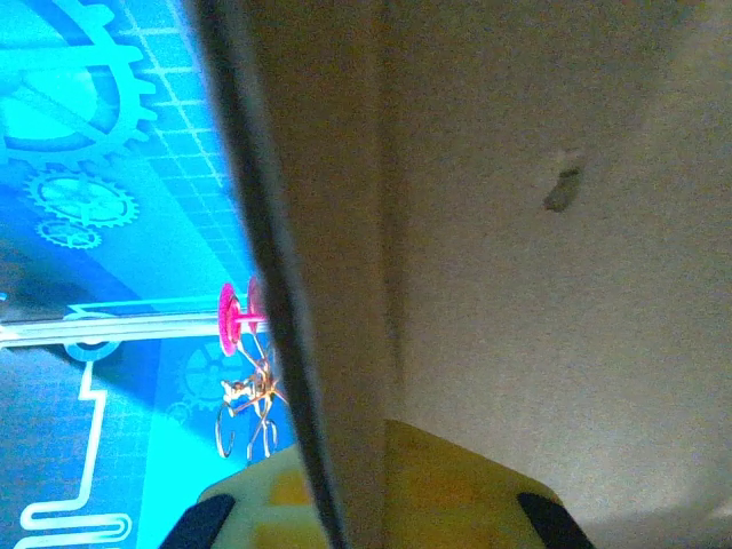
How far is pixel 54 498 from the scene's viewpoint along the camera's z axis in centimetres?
79.5

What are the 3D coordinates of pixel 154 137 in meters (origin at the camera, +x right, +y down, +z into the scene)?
(-0.224, -0.149, 0.468)

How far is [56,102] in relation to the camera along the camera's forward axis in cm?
41.9

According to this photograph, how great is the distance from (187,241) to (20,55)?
32.2 cm

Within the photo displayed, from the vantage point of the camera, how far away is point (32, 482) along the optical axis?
31.70 inches

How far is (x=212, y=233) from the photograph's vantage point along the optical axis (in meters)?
0.648

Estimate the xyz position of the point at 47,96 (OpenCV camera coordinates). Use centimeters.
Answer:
(-29.8, -17.0, 41.1)

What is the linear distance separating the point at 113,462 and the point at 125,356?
0.202 meters

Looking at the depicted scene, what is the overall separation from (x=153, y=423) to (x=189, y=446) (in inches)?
3.36

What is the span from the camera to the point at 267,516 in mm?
59

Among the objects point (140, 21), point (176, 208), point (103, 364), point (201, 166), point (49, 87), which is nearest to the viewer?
point (140, 21)

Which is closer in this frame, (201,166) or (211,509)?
(211,509)

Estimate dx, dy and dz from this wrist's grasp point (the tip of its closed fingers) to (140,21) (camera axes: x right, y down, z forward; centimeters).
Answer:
(-18.1, -23.9, 25.7)

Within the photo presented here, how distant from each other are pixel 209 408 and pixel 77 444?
249 millimetres

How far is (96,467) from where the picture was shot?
817 mm

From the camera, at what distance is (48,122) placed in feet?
1.445

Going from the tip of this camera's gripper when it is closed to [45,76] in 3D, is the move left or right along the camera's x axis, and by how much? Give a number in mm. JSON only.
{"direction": "left", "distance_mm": 287}

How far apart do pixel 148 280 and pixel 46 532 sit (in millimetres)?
472

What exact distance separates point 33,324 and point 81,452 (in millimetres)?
277

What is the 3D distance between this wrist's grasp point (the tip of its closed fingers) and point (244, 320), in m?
0.387

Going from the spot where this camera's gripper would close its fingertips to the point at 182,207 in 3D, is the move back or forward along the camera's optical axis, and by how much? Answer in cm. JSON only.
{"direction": "forward", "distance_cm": 49.2}

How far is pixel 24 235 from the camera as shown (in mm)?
624

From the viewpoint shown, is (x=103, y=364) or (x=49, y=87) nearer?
(x=49, y=87)

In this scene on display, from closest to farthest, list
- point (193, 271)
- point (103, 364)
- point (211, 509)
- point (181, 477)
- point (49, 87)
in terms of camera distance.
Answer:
1. point (211, 509)
2. point (49, 87)
3. point (193, 271)
4. point (181, 477)
5. point (103, 364)

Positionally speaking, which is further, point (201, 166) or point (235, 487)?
point (201, 166)

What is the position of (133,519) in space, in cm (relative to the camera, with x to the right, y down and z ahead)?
(-41.4, 42.5, 78.2)

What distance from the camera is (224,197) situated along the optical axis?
0.571m
